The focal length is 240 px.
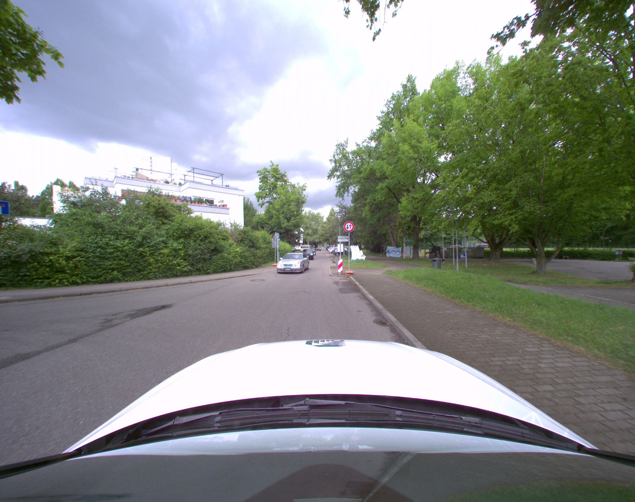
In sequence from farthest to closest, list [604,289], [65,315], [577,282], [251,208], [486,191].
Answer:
[251,208], [486,191], [577,282], [604,289], [65,315]

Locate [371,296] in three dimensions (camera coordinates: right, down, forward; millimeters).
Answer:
(1485, 1388, 7115)

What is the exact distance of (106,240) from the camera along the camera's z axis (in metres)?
10.0

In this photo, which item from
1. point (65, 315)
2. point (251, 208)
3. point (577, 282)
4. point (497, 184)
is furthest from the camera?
point (251, 208)

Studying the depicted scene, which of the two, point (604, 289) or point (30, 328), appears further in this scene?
point (604, 289)

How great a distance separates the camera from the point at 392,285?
28.5 ft

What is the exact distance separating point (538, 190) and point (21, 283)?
995 inches

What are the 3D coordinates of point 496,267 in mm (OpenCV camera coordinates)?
(14341, 1440, 19495)

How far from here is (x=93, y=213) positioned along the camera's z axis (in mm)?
10097

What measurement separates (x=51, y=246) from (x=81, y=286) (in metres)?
1.91

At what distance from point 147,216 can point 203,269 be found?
383 cm

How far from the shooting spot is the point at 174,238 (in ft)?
41.1

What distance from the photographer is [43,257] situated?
8866 millimetres

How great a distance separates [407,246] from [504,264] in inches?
499

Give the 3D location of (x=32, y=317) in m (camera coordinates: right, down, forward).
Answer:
(-6.74, 1.56, 5.54)

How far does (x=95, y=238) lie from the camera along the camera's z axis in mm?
10000

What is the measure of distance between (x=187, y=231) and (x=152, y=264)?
2531 mm

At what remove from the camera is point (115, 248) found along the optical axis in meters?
10.3

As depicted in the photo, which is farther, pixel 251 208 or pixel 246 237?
pixel 251 208

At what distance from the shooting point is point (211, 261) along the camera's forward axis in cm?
1428

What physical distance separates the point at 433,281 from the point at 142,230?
13182 mm

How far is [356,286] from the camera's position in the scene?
9.53 metres
